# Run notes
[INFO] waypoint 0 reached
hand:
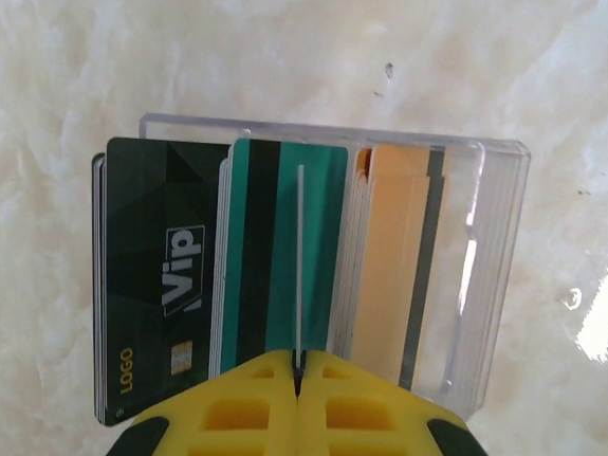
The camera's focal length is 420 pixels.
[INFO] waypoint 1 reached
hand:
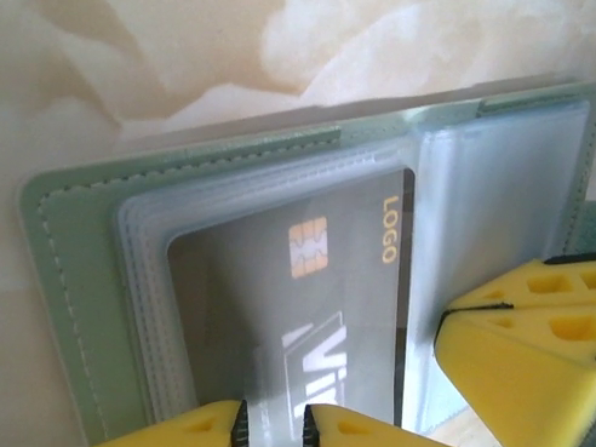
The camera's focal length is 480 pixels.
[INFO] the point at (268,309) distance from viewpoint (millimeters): 97
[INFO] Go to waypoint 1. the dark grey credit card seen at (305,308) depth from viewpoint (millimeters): 102
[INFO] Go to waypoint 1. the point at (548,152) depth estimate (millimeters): 141
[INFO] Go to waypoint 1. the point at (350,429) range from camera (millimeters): 78
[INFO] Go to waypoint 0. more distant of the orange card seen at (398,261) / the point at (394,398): orange card seen at (398,261)
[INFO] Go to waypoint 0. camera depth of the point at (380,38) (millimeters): 159
